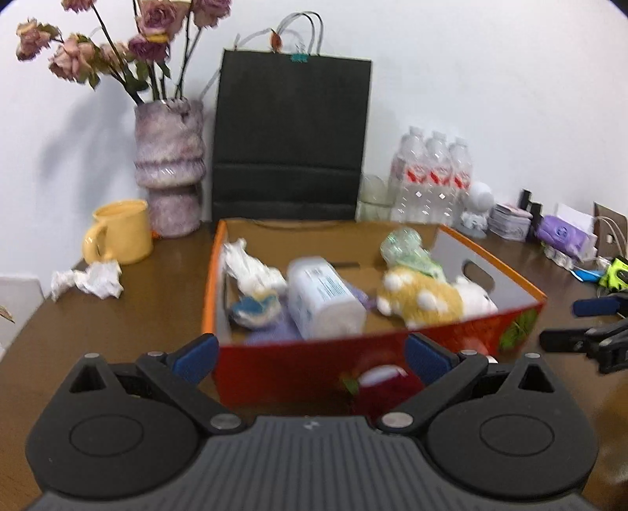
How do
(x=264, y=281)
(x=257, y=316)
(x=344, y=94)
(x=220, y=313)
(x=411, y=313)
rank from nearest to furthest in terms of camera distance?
(x=220, y=313) → (x=257, y=316) → (x=411, y=313) → (x=264, y=281) → (x=344, y=94)

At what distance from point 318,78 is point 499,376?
18.90 inches

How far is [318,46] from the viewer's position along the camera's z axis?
0.470 m

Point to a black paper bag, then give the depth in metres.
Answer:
(291, 138), 0.449 metres

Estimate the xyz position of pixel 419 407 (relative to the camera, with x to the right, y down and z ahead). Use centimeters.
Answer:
(2.7, 3.6, 6.4)

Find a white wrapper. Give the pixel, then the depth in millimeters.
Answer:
(251, 267), 316 millimeters

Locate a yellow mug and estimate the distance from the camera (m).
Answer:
(122, 232), 0.361 m

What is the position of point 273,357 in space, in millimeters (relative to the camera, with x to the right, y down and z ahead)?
(-24, 58, 176)

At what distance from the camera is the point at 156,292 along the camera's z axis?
0.329 m

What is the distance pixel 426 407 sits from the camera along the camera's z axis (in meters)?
0.064

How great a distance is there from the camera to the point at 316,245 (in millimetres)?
401

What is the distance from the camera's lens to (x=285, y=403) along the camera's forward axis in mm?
205

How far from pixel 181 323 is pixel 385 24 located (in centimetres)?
66.5

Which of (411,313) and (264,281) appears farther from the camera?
(264,281)

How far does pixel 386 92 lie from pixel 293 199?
1.051 ft

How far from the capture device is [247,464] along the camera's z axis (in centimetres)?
4.5

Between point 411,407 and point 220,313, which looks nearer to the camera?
point 411,407

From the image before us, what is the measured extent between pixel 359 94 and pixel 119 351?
19.27 inches

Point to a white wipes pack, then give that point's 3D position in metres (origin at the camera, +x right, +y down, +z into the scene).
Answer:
(322, 299), at (0.008, 0.028, 0.229)

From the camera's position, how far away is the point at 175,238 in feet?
1.591

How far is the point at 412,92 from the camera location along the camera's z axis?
21.24 inches

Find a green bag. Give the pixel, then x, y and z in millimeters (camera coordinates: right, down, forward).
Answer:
(408, 252), at (129, -15, 379)
